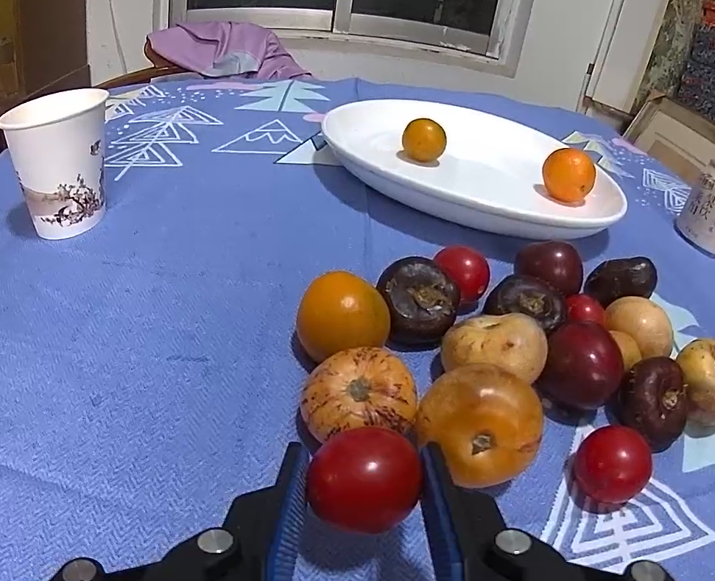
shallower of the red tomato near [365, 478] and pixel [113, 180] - the red tomato near [365, 478]
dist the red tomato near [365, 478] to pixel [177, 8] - 159.8 centimeters
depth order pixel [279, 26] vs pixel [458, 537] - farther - pixel [279, 26]
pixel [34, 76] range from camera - 82.8 centimeters
